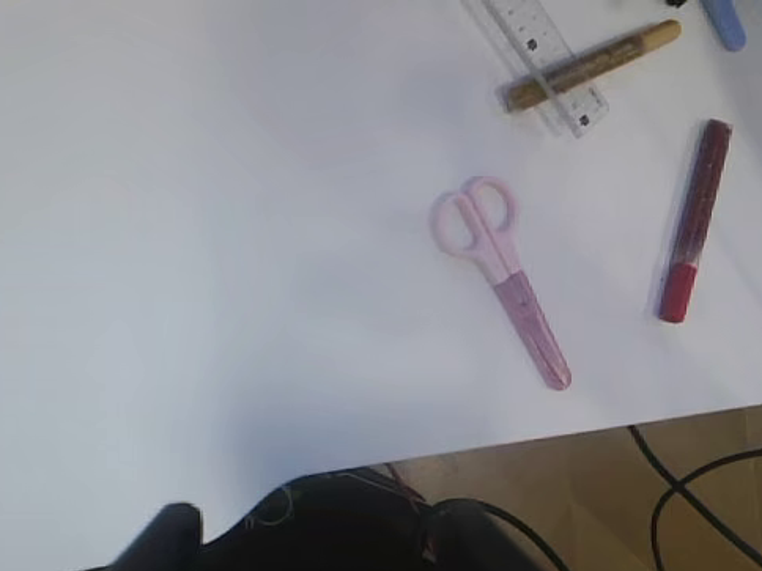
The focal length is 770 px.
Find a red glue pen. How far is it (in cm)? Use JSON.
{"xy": [701, 200], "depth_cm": 46.2}
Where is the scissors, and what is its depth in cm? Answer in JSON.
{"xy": [490, 250], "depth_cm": 41.5}
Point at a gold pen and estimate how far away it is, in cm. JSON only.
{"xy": [624, 51], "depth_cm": 44.2}
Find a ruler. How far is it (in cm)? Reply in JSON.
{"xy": [518, 27], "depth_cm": 42.9}
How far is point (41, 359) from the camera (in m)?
0.337
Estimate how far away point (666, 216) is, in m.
0.461
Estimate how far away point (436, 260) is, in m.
0.406
